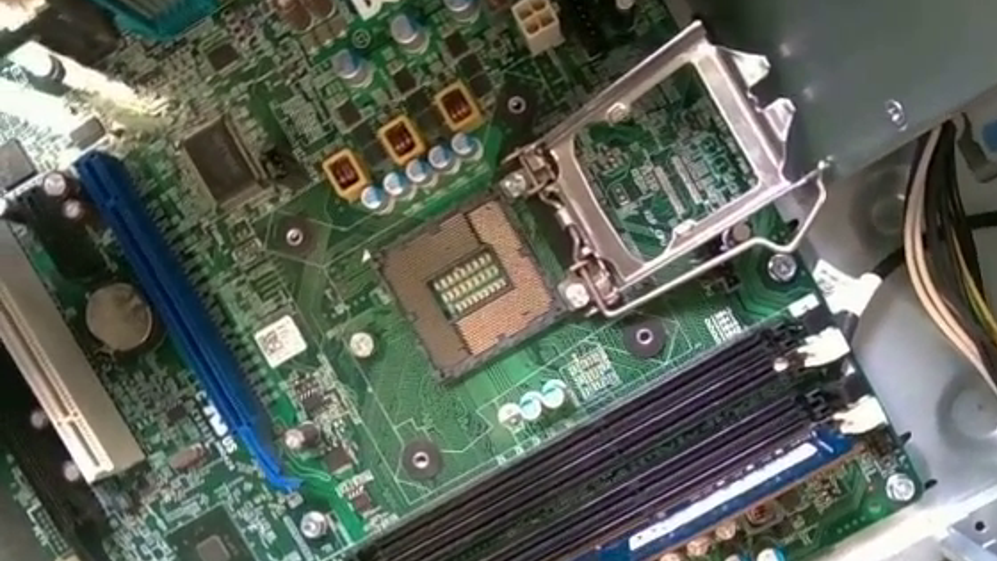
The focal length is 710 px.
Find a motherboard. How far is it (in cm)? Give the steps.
Position in the image: (346, 403)
Opposite edges: (12, 390), (775, 183)
Apparent size = sqrt((775 - 12)^2 + (390 - 183)^2) = 791 px
True size: about 22.4 cm
Distance = focal length * true size / apparent size = 710 * 22.4 / 791 = 20.1 cm
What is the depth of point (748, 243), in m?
0.180
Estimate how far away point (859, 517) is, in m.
0.205
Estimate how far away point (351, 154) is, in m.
0.195
